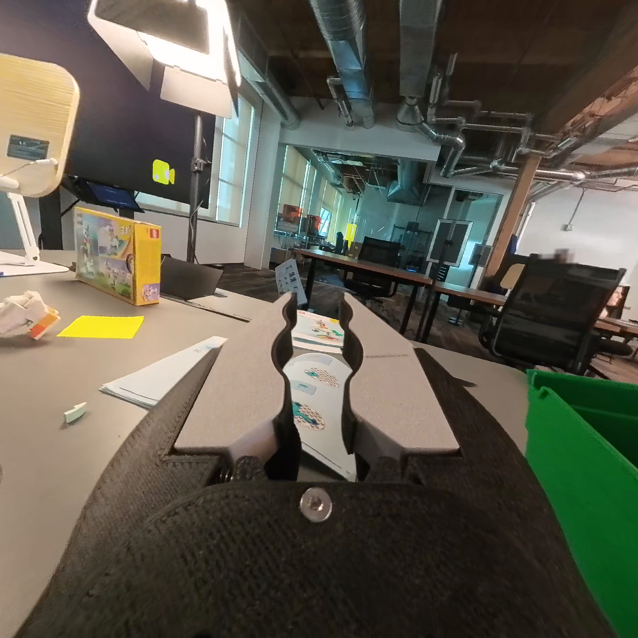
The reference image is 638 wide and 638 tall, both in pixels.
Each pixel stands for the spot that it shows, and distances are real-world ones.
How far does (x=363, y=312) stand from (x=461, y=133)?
5.27 metres

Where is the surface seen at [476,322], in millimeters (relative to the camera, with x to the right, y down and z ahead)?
(2708, 66, 4597)

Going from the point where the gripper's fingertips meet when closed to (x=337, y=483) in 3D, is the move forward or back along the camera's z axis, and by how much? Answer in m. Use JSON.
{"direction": "back", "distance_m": 0.100}

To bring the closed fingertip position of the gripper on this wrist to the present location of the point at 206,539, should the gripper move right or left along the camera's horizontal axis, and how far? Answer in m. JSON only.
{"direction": "left", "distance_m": 0.019}

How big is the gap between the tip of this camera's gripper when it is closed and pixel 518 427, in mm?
341

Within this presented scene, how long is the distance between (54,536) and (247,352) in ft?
0.52

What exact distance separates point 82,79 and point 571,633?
213.5 centimetres

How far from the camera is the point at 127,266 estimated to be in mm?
460

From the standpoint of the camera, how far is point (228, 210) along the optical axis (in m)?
4.93

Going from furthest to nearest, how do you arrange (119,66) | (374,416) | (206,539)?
1. (119,66)
2. (374,416)
3. (206,539)

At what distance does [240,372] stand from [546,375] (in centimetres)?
26.0

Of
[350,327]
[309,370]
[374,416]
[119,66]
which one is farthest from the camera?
[119,66]

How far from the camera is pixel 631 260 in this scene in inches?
195.47

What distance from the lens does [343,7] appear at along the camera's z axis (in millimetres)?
2305

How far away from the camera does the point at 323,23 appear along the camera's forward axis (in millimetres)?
2502

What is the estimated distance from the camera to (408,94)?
136.53 inches

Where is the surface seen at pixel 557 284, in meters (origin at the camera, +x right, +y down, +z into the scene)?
(1.377, -0.201, 1.548)

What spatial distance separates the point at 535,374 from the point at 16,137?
33.12 inches

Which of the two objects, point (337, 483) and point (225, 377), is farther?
point (225, 377)

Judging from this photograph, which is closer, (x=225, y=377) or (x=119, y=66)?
(x=225, y=377)

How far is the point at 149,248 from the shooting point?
1.527 feet

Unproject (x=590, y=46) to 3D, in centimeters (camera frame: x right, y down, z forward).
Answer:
(281.0, -282.4, 276.9)

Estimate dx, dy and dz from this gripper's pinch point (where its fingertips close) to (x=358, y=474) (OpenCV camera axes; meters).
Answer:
(0.032, 0.139, 0.062)

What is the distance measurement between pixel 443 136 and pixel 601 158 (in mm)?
2740

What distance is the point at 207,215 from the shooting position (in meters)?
4.48

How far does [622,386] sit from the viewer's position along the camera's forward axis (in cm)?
21.4

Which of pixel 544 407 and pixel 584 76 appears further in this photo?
pixel 584 76
